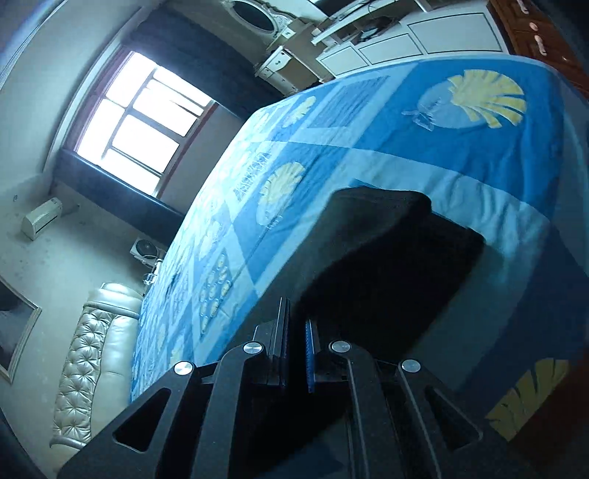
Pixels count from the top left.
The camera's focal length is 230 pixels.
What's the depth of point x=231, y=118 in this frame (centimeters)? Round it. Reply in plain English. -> The depth of point x=231, y=118 is 258 centimeters.
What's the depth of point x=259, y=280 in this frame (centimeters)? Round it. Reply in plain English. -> The depth of point x=259, y=280 is 30 centimeters.
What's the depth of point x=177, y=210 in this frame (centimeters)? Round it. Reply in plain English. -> The depth of point x=177, y=210 is 282 centimeters.
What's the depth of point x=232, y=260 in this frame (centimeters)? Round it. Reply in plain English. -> The depth of point x=232, y=260 is 41 centimeters.
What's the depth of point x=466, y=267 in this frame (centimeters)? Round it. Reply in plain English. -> The depth of point x=466, y=267 is 11 centimeters.
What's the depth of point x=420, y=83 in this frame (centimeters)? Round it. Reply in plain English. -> The depth of point x=420, y=83 is 21 centimeters.
